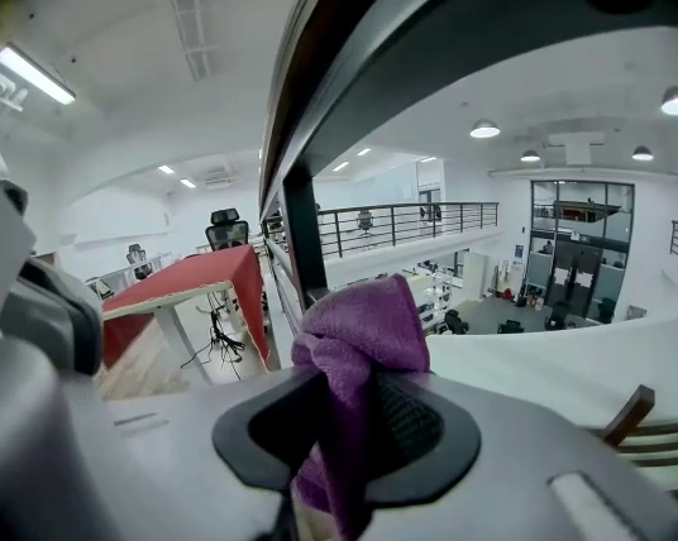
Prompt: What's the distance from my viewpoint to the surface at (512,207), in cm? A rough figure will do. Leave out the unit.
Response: 505

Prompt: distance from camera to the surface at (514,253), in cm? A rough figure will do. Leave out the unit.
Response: 534

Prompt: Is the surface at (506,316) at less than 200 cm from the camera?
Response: no

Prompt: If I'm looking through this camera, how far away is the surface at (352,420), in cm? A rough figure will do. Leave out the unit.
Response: 8

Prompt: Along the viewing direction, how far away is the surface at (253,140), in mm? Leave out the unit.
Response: 2506

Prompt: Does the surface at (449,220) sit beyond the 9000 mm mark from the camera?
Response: no

